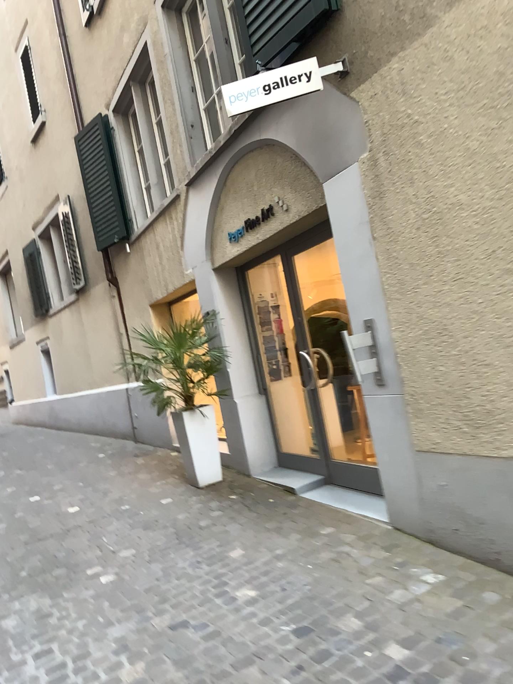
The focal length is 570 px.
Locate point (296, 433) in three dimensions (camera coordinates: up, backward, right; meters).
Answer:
(-0.80, -4.97, 0.34)

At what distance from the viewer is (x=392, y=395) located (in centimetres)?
334

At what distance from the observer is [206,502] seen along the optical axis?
4.74m

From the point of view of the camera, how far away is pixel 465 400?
2832mm

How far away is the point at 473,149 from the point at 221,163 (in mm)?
2688

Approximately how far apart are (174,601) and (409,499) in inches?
56.1

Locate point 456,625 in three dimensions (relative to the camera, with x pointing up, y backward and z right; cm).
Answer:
(-119, -240, 83)

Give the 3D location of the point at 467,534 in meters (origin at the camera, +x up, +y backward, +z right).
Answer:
(-0.99, -2.92, 1.07)

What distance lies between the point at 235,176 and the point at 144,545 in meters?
2.97

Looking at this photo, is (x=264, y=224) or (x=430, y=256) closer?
(x=430, y=256)

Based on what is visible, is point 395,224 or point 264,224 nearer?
point 395,224

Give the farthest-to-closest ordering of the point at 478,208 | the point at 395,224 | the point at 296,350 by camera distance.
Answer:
the point at 296,350, the point at 395,224, the point at 478,208

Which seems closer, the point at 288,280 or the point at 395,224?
the point at 395,224

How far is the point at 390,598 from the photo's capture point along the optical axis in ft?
8.84

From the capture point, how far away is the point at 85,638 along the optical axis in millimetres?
2832

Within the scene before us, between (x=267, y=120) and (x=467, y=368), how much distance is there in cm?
235

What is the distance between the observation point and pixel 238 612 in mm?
2809

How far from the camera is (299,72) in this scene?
3164mm

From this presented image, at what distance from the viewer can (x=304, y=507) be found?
13.7 feet

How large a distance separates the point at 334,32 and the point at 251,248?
1.72 metres

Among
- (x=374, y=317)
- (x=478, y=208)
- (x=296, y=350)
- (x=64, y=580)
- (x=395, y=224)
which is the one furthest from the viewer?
(x=296, y=350)

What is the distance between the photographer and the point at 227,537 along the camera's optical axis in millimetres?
3852

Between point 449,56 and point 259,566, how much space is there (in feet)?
9.17
